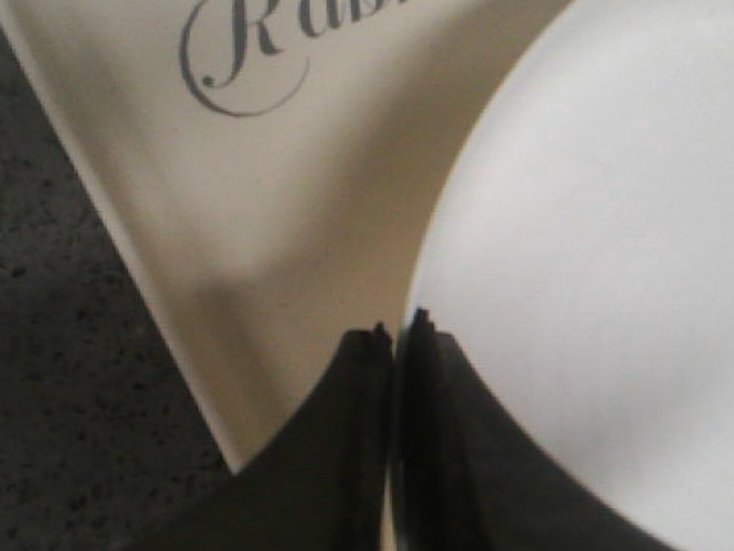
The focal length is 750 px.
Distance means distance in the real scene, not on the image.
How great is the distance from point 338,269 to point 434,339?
5.7cm

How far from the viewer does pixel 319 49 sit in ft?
0.564

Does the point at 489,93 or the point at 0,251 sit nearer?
the point at 0,251

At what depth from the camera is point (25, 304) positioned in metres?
0.158

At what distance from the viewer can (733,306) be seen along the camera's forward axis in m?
0.178

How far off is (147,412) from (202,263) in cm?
3.3

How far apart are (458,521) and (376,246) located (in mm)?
101

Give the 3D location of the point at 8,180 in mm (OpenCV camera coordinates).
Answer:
(-74, -20, 158)

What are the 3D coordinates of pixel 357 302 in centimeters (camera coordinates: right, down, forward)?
(-0.2, 0.6, 16.9)

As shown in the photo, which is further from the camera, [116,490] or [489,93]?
[489,93]

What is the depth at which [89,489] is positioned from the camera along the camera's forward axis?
158 mm

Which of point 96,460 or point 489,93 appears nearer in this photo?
point 96,460

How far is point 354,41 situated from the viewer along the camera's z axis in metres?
0.174

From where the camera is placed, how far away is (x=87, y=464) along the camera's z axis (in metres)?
0.158

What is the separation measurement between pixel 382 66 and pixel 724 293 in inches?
3.87

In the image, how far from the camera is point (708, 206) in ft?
0.575

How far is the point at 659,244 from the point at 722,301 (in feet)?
0.070

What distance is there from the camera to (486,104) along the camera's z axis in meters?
0.179

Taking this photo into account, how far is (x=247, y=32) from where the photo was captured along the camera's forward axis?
16.9 cm

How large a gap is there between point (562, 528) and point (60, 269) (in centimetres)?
12.3

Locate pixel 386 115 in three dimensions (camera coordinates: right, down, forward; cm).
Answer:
(0.5, -3.8, 17.4)
